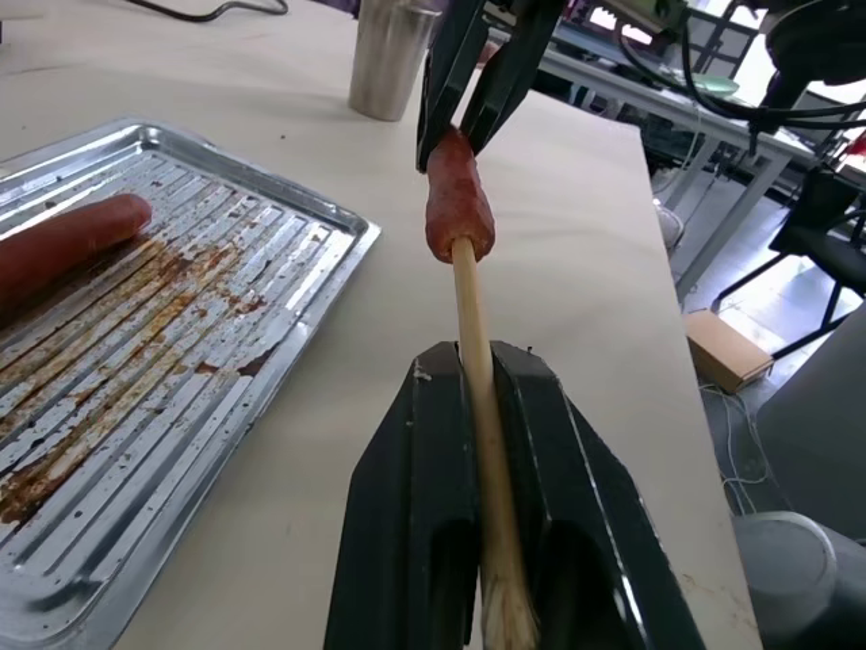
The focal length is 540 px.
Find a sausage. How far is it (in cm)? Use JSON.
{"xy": [458, 209], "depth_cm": 12.8}
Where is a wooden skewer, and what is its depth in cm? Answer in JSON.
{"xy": [506, 605], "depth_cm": 6.0}
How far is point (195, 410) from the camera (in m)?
0.160
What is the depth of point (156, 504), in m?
0.135
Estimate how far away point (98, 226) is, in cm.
19.3
